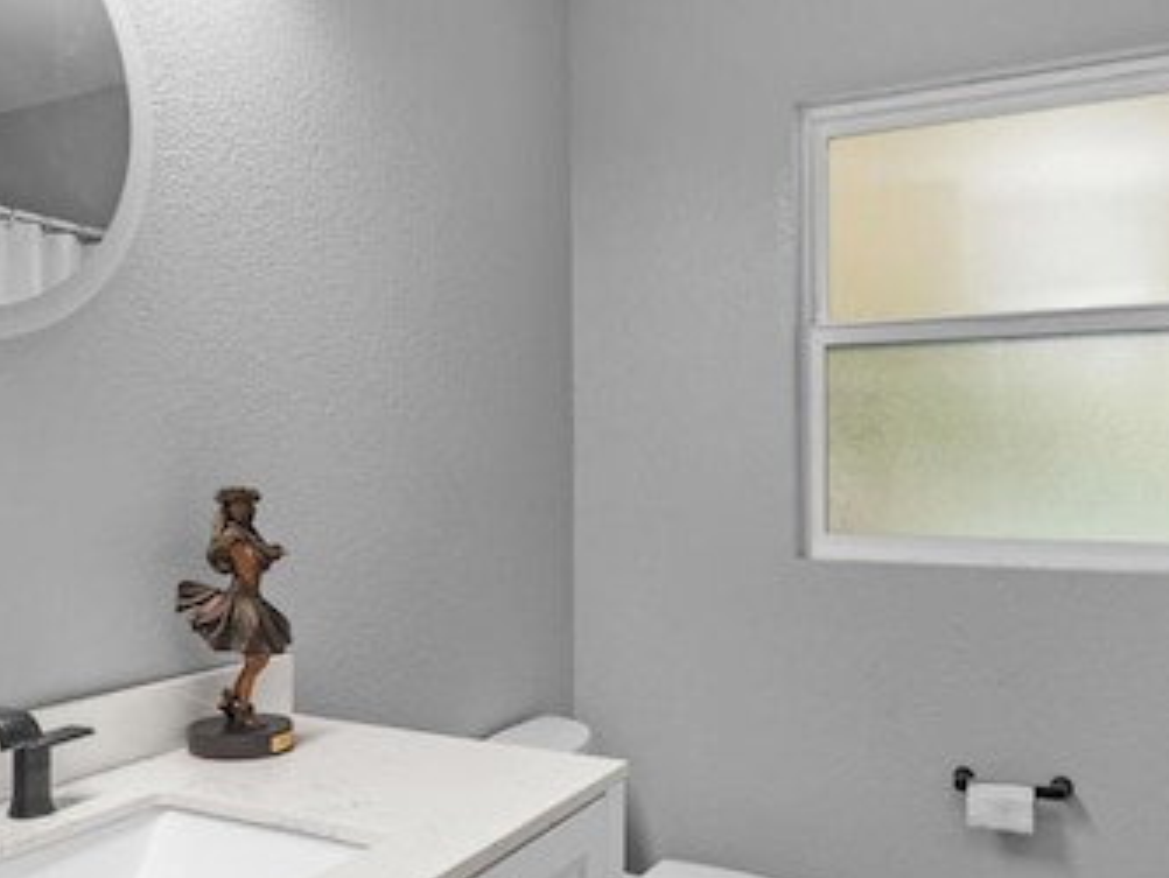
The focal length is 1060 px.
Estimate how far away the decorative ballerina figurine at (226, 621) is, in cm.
137.5
